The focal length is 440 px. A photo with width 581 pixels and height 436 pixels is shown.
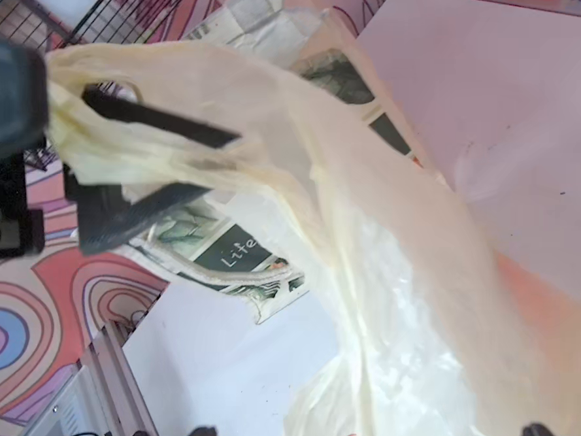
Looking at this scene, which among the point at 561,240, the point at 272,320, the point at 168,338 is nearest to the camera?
the point at 561,240

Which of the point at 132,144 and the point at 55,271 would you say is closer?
the point at 132,144

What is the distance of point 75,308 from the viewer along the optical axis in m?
0.740

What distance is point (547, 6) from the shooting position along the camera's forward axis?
525 millimetres

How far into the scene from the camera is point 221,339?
608mm

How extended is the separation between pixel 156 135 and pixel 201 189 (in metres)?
0.026

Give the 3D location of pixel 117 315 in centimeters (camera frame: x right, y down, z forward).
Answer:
(-27.0, 14.5, 77.9)

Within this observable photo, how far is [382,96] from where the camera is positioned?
1.274ft

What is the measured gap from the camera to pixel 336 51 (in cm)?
35.0

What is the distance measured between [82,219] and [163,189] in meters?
0.037

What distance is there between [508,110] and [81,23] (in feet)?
1.487

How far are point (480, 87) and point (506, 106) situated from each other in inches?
1.94

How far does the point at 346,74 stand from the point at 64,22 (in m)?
0.273

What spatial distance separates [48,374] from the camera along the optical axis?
76.6 centimetres

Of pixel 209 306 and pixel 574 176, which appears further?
pixel 209 306

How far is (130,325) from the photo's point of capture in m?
0.793

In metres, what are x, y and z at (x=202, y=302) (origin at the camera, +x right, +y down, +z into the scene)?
(-0.119, 0.111, 0.666)

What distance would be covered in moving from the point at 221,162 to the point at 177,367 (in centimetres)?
51.5

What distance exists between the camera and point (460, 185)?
1.588 feet

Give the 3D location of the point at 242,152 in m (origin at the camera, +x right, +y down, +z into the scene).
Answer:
(-0.018, -0.025, 0.182)

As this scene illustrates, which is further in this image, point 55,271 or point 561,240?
point 55,271

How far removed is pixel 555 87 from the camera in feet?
1.506

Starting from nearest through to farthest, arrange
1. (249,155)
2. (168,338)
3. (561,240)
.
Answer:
(249,155)
(561,240)
(168,338)
